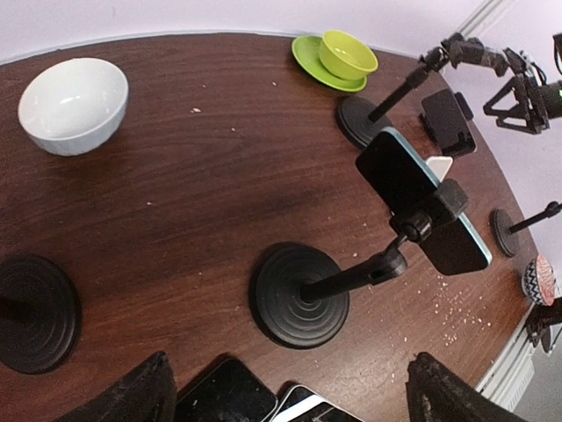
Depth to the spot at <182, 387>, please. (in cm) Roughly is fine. 23
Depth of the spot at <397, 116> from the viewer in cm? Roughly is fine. 52
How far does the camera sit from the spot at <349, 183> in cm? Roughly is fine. 40
